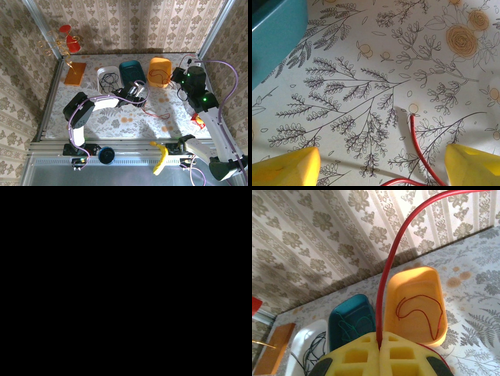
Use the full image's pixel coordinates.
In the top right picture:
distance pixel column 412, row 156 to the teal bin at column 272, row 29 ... 13.2 centimeters
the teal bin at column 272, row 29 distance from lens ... 8.9 centimeters
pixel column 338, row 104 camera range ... 14.0 centimeters
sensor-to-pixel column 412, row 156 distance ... 14.3 centimeters
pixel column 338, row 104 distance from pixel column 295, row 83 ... 3.8 centimeters
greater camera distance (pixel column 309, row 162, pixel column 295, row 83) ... pixel column 295, row 83
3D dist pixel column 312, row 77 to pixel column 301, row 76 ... 0.8 centimeters
